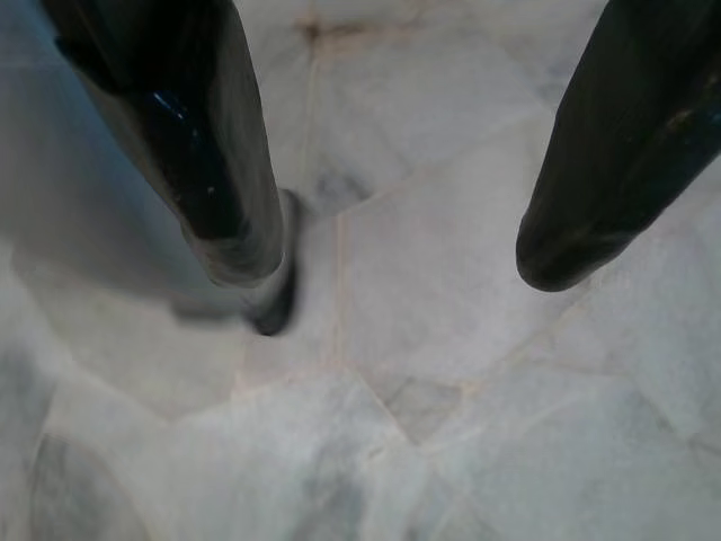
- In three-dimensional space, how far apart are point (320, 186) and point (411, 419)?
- 33.8 centimetres.
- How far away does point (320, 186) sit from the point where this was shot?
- 61.2 centimetres.
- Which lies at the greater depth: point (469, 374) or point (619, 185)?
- Point (469, 374).
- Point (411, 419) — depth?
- 59.2 centimetres.
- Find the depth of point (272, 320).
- 58.3 centimetres.
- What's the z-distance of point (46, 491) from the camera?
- 56.2 centimetres.
